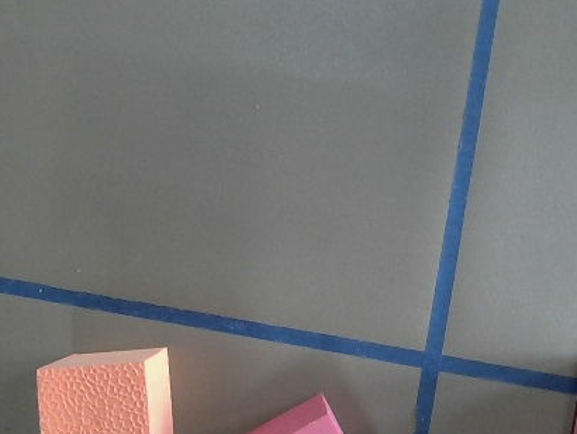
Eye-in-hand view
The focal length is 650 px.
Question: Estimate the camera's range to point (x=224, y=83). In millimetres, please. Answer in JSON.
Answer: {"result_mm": 409}

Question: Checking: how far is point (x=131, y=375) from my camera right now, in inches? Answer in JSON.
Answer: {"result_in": 13.2}

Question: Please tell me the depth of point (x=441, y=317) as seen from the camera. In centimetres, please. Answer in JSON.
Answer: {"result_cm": 39.8}

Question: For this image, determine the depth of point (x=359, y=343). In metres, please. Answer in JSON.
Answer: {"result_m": 0.396}

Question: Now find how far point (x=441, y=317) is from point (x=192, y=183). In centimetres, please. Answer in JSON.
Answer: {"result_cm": 17.2}

